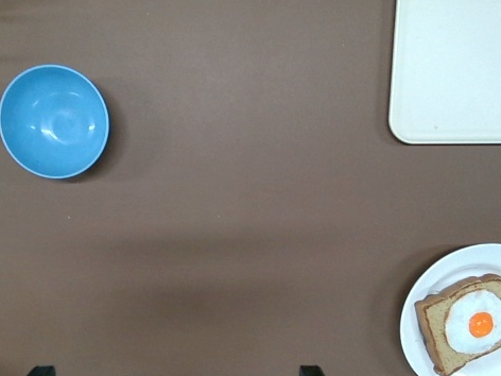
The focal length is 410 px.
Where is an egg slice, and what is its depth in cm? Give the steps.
Pixel: (476, 325)
Edge pixels: (477, 290), (477, 353)
Apparent size = 353 - 290 = 63 px
Real size ~ 8.8 cm
Depth = focal length * real size / apparent size = 410 * 8.8 / 63 = 57.3 cm
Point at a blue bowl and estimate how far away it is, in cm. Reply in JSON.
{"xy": [54, 119], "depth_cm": 53.7}
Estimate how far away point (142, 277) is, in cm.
58.2
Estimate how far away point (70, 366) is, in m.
0.606
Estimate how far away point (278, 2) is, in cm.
52.1
